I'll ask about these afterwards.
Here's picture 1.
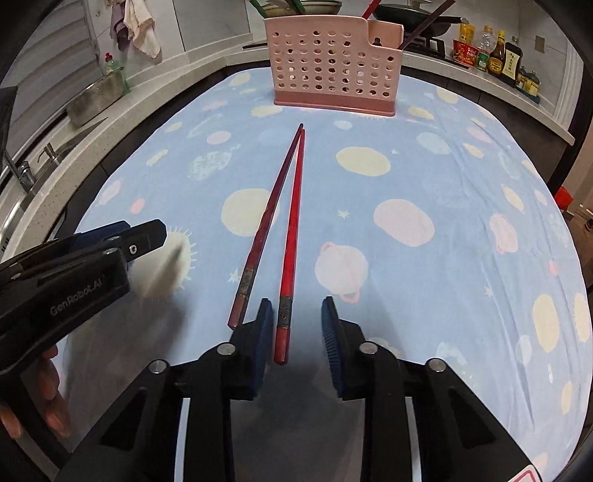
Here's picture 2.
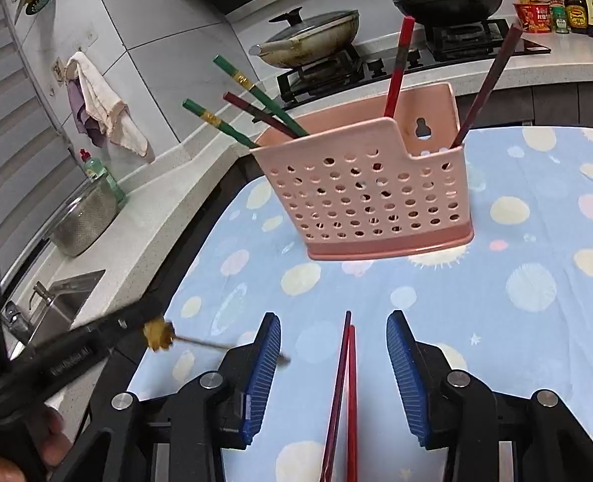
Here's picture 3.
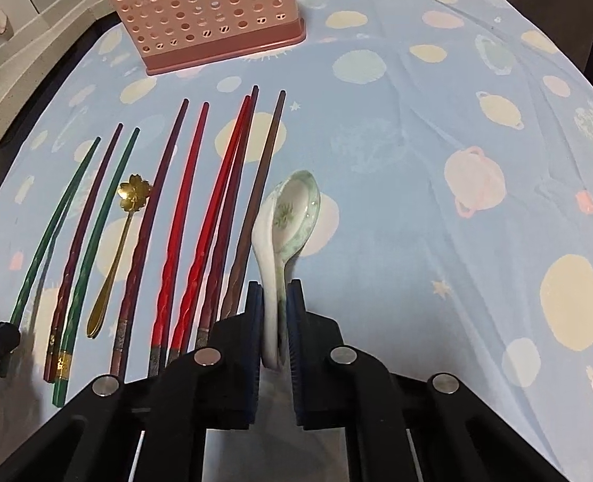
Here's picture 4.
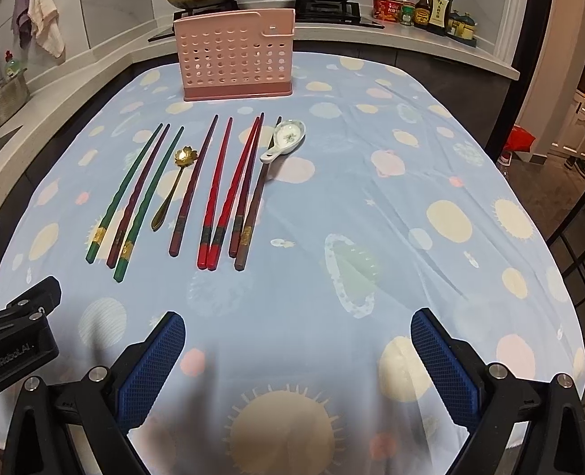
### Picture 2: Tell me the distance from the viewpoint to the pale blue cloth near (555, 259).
roughly 202 mm

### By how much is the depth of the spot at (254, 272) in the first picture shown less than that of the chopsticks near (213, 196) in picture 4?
109 mm

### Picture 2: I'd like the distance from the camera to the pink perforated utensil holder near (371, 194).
roughly 262 mm

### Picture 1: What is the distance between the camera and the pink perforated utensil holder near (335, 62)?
roughly 223 mm

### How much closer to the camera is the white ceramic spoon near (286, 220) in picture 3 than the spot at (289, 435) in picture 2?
48 mm

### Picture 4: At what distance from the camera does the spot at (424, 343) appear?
roughly 96 mm

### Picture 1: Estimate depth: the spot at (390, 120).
roughly 257 mm

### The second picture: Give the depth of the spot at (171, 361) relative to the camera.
roughly 324 mm

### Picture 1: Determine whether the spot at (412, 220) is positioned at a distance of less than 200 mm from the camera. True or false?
true

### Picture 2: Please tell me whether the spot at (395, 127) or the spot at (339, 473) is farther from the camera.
the spot at (395, 127)

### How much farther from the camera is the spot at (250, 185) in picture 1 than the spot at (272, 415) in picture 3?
58 mm

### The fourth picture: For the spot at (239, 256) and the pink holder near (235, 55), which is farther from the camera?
the pink holder near (235, 55)

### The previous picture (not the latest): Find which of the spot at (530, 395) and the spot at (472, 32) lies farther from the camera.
the spot at (472, 32)

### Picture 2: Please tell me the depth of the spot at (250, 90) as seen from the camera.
roughly 214 mm

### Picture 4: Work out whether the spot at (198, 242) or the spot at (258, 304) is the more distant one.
the spot at (198, 242)

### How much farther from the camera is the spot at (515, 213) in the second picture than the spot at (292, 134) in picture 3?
41 mm

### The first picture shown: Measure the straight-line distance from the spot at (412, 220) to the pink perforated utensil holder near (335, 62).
roughly 232 mm

